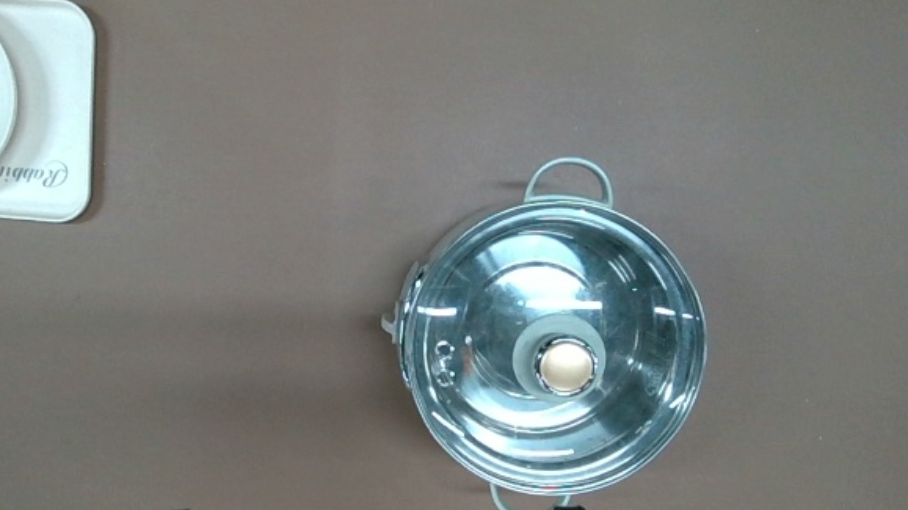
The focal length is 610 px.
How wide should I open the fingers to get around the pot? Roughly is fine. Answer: About 24 cm
